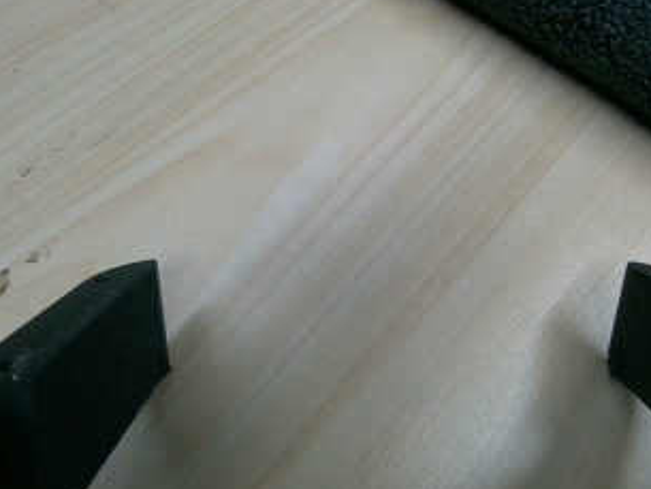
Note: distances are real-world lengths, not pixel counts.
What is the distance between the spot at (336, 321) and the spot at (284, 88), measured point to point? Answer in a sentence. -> A string stretched from the spot at (336, 321) to the spot at (284, 88) would measure 0.07 m.
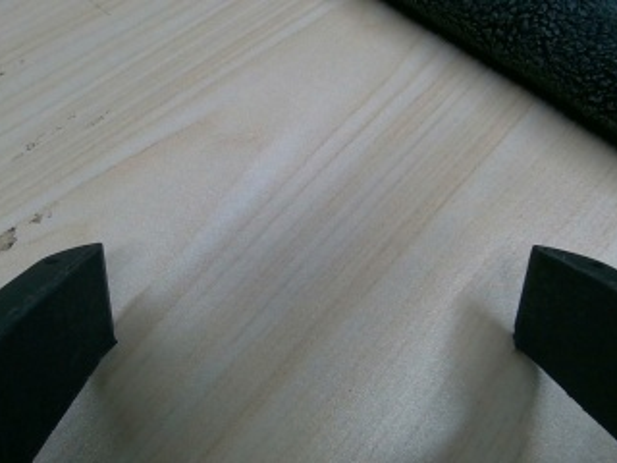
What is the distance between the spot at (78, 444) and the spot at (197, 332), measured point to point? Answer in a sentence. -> A string stretched from the spot at (78, 444) to the spot at (197, 332) would measure 0.03 m.
